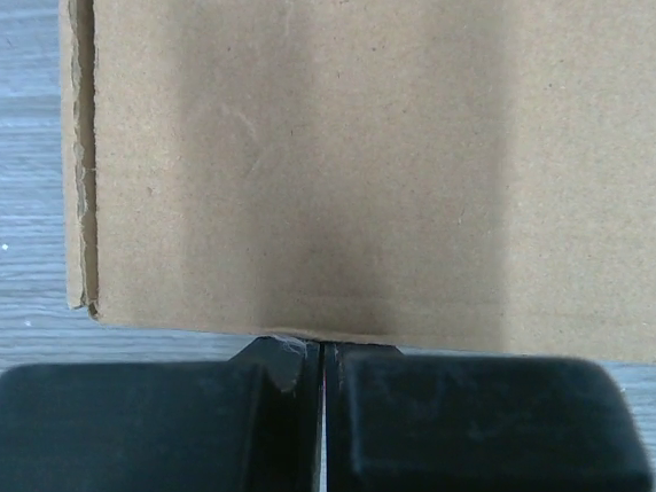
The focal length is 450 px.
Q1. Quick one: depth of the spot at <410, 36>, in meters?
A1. 0.122 m, roughly.

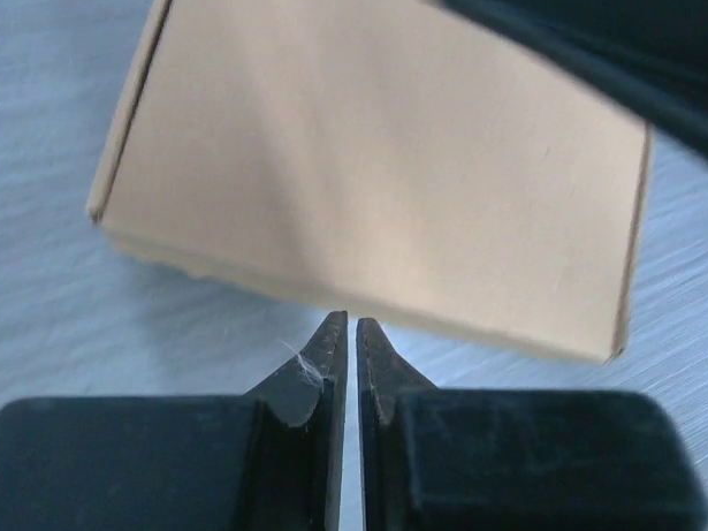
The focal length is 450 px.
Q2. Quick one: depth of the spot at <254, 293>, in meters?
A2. 0.240 m, roughly.

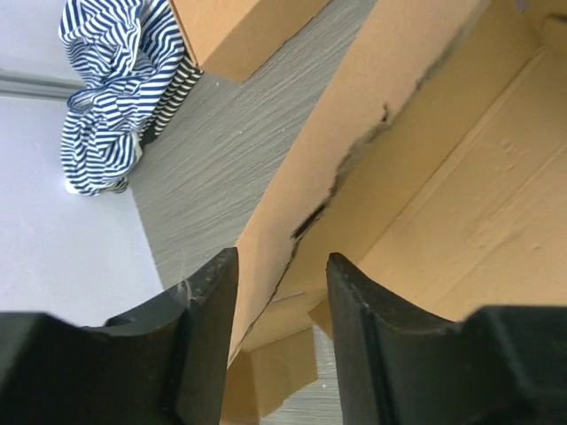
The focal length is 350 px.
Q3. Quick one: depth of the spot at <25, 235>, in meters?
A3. 0.518 m, roughly.

